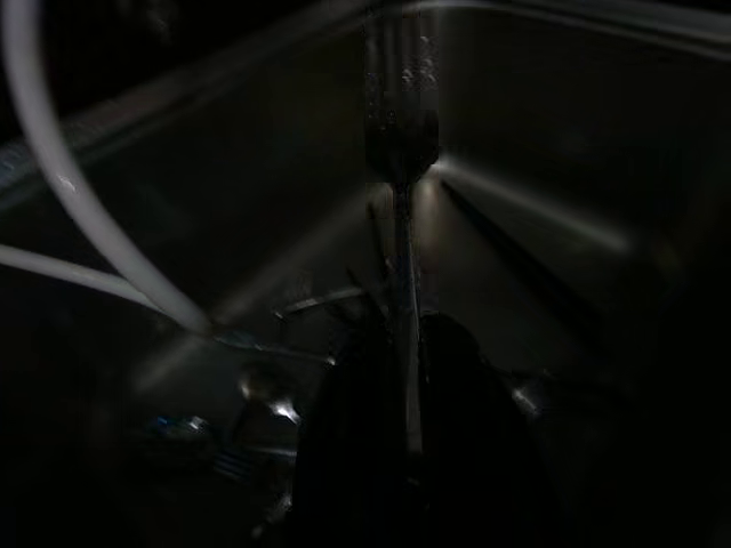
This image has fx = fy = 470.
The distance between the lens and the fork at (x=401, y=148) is 14 cm.
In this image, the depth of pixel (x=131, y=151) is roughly 32 cm.
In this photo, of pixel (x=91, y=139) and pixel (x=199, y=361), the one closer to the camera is pixel (x=91, y=139).
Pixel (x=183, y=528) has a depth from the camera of 32 cm.
